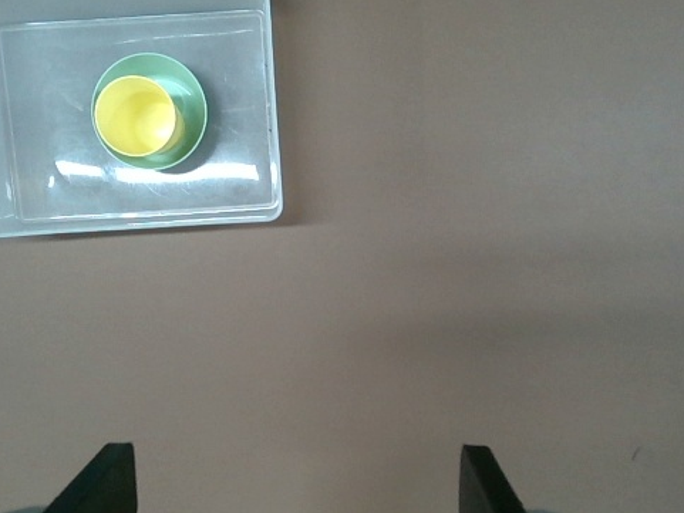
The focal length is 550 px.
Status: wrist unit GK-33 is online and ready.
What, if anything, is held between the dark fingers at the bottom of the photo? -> Nothing is held between the fingers.
What distance is there between the mint-green bowl at <189, 122> and the yellow cup at <137, 115> in metres? -> 0.052
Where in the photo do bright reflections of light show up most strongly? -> The brightest reflections are on the clear plastic tray.
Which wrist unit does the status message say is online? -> The status message says wrist unit GK-33 is online.
Of the spot at <177, 441> and the yellow cup at <137, 115>, which has the smaller depth? -> yellow cup at <137, 115>
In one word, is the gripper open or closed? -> Open
I'd like to know which is nearer the camera: the spot at <194, 219> or the spot at <521, 485>. -> spot at <194, 219>
